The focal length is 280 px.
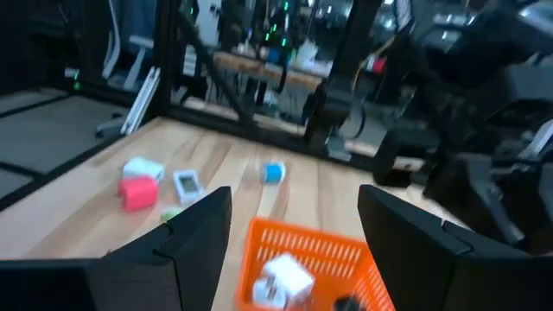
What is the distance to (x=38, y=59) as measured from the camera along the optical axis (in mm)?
617

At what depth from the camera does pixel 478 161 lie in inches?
8.74

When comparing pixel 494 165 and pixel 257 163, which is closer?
pixel 494 165

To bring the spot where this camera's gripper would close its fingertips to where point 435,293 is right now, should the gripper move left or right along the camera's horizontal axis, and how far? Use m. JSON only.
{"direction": "right", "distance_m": 0.026}

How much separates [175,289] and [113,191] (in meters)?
0.38

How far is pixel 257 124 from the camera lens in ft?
2.07

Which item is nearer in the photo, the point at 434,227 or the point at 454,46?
the point at 434,227

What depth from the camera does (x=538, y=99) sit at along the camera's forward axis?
204 millimetres

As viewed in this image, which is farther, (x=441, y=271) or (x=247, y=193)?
(x=247, y=193)

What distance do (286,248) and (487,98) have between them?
9.68 inches

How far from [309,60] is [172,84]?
1.47 metres

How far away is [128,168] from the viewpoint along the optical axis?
0.40m

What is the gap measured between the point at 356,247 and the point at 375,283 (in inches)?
1.71

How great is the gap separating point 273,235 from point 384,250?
250 millimetres

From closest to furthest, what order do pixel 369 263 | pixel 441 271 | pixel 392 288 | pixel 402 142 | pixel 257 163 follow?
pixel 441 271
pixel 392 288
pixel 402 142
pixel 369 263
pixel 257 163

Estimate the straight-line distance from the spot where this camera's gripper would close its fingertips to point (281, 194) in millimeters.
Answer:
372

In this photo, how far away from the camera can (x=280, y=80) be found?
1.54 m

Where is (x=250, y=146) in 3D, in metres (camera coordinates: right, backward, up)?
(-0.055, -0.618, 0.013)

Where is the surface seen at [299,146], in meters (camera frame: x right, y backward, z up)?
(0.054, -0.632, 0.014)

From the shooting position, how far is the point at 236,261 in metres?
0.33

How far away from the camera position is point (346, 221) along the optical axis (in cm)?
45.5

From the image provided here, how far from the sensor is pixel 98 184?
0.39 metres

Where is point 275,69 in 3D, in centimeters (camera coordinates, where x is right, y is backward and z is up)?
(0.0, -156.1, 45.9)

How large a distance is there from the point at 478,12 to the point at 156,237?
34.2cm

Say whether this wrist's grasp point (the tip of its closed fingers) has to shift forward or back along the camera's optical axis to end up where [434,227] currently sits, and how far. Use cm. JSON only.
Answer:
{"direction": "back", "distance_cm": 3.9}

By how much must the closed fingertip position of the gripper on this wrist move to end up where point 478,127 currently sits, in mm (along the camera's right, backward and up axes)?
(162, -128, 40)

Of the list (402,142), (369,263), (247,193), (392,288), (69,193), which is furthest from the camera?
(247,193)
